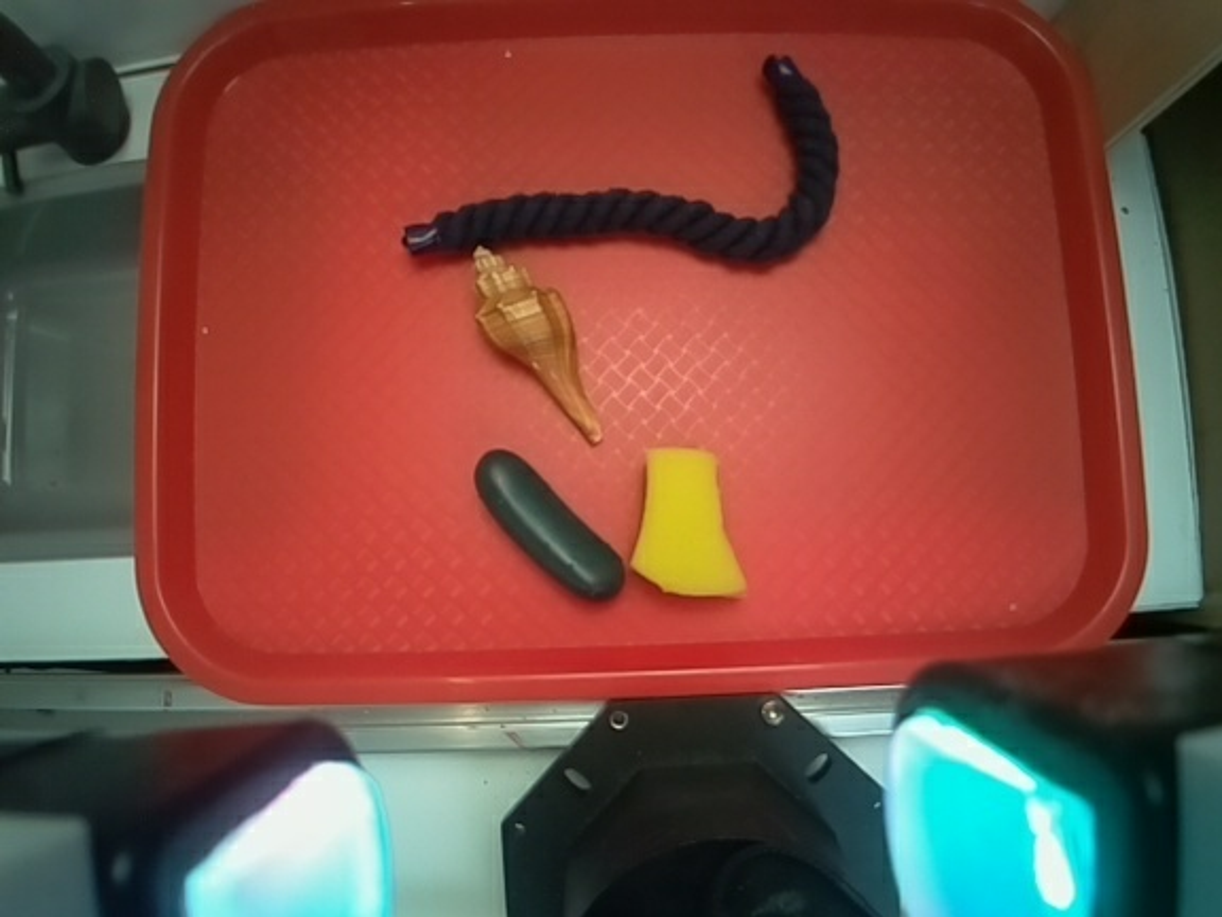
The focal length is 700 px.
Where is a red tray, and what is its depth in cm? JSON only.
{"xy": [976, 491], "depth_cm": 28.8}
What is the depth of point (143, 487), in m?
0.27
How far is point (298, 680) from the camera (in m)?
0.27
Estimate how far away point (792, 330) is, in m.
0.29
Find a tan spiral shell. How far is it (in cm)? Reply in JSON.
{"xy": [531, 340], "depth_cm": 27.3}
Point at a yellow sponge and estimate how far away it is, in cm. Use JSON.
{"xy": [688, 523], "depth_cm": 27.3}
